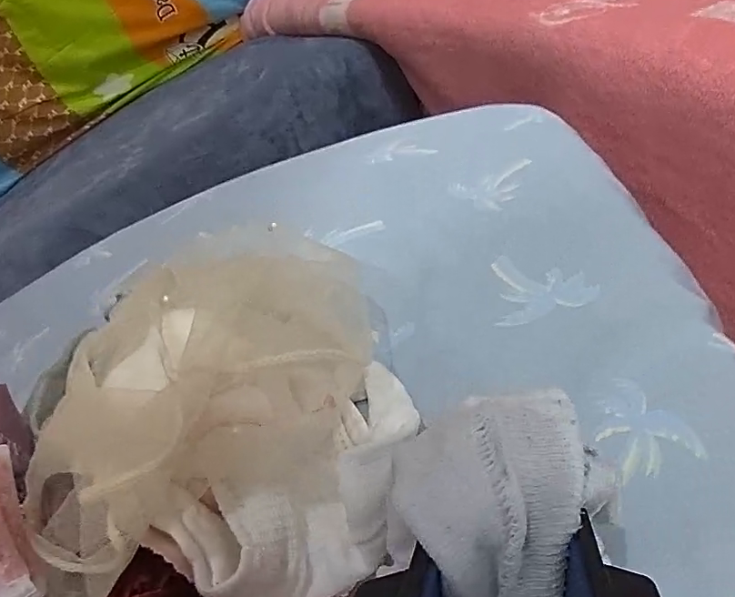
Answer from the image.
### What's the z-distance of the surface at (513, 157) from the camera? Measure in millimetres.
About 316 millimetres

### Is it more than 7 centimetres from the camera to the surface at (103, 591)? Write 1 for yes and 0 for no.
1

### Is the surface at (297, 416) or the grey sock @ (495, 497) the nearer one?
The grey sock @ (495, 497)

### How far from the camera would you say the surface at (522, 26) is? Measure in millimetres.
About 407 millimetres

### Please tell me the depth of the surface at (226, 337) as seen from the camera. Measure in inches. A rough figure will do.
About 7 inches

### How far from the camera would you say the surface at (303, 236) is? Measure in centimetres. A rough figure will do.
About 31 centimetres

